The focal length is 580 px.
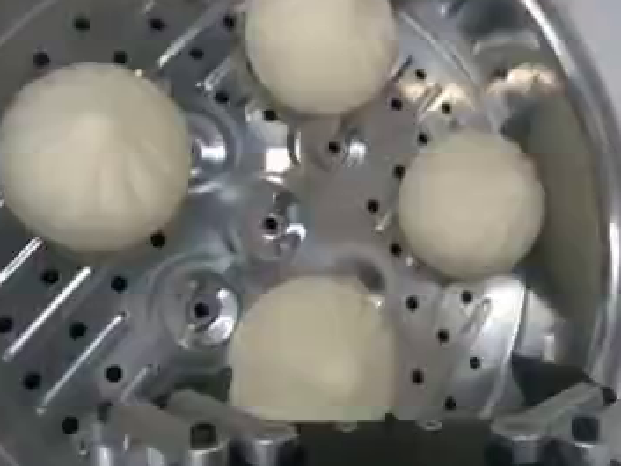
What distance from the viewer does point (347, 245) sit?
28.3 cm

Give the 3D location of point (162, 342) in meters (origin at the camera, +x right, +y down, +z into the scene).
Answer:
(-0.062, 0.046, 0.249)

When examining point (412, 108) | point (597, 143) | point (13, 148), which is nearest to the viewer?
point (13, 148)

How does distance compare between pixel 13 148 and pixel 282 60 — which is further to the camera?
pixel 282 60

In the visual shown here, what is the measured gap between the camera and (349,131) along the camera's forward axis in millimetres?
296

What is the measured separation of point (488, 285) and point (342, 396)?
10.9 centimetres

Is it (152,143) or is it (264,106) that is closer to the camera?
(152,143)

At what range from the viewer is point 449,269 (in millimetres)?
286

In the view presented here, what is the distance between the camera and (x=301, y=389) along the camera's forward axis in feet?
0.765

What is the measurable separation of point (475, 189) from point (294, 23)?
113mm

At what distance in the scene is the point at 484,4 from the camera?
284mm

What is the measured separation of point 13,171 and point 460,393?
21.7 centimetres

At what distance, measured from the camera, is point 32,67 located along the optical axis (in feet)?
0.851

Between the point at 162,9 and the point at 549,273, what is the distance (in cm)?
22.4

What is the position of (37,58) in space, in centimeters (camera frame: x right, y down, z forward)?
(-11.9, -7.6, 26.2)

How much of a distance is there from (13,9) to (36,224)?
9.4 centimetres

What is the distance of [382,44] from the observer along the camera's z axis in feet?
0.907

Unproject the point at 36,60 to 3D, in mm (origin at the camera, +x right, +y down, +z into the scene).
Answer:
(-119, -75, 261)

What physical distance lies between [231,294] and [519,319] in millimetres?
147

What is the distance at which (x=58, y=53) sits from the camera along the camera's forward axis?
0.264 m

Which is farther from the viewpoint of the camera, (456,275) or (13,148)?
(456,275)

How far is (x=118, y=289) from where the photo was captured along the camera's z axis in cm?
25.3

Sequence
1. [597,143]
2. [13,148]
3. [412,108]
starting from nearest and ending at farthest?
[13,148]
[597,143]
[412,108]
